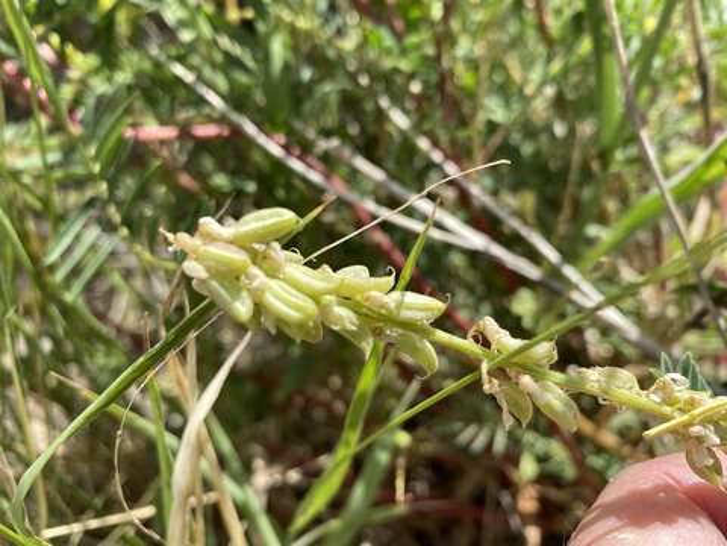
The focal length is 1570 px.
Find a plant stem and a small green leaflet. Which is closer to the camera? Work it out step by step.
Plant stem: pixel (553, 376), depth ≈ 17.5 cm
Small green leaflet: pixel (683, 370), depth ≈ 20.6 cm
Depths: 17.5 < 20.6
Closer: plant stem
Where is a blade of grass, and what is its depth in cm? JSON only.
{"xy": [353, 411], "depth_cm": 20.0}
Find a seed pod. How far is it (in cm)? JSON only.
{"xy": [406, 305], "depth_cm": 17.2}
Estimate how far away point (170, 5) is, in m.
0.277
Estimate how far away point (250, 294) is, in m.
0.166
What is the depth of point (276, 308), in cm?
16.4
